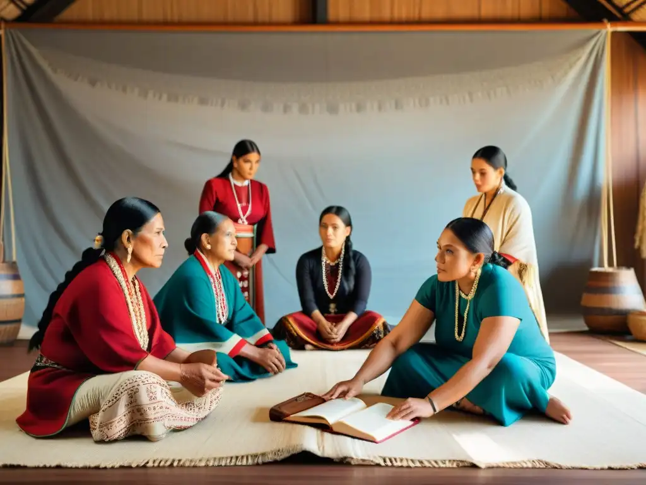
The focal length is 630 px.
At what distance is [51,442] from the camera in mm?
2023

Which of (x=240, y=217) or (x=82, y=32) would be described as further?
(x=82, y=32)

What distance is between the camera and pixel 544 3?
539 centimetres

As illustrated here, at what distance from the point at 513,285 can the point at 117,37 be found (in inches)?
168

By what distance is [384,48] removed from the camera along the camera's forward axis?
208 inches

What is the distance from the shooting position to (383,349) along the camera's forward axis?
245 centimetres

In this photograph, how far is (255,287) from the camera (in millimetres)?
4172

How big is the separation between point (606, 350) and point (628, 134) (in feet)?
7.36

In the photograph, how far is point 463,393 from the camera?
83.3 inches

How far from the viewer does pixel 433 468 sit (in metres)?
1.84

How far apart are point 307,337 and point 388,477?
2275 millimetres

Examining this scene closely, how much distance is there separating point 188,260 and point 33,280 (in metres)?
2.62

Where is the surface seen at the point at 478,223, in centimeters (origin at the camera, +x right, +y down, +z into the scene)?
(56, -7, 225)

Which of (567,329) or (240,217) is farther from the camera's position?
(567,329)

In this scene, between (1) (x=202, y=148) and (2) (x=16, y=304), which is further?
(1) (x=202, y=148)

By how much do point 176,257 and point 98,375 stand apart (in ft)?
10.6

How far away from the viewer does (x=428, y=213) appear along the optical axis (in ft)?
17.3

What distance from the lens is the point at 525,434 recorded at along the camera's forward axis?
2117mm

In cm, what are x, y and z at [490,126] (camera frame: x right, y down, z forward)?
(141, -97, 526)

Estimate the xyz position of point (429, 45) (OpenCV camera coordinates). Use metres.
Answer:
(0.90, -1.67, 5.29)

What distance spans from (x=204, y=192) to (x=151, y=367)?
2.20m
